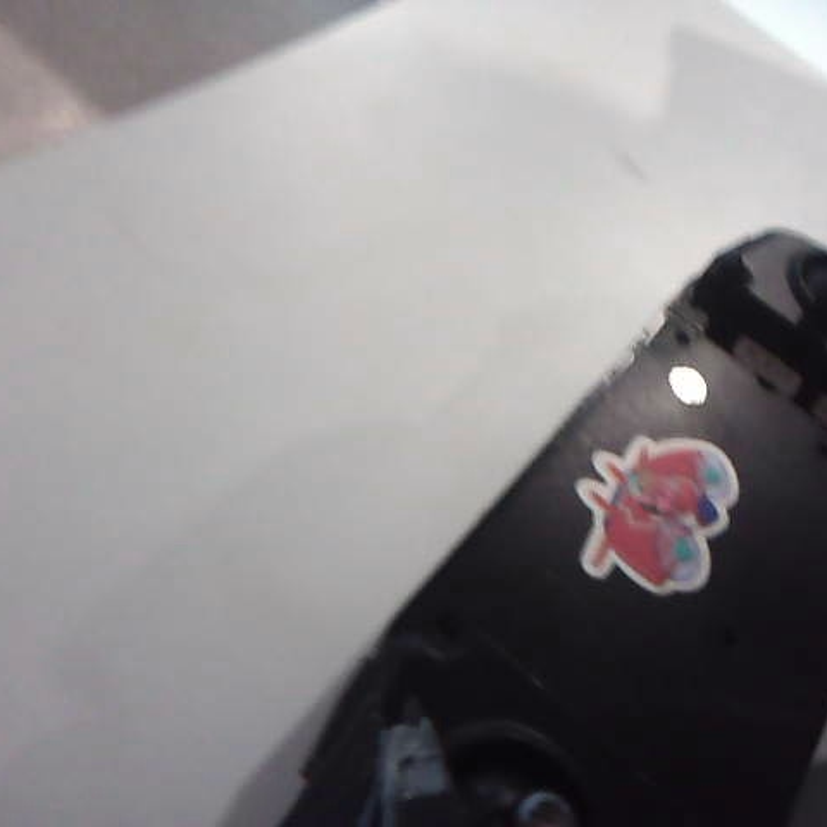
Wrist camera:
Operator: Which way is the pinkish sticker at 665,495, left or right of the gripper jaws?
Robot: right
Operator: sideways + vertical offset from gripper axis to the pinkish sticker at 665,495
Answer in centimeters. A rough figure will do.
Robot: right 5 centimeters; down 2 centimeters
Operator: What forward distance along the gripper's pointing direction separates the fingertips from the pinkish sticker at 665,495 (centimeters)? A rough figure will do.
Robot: about 8 centimeters
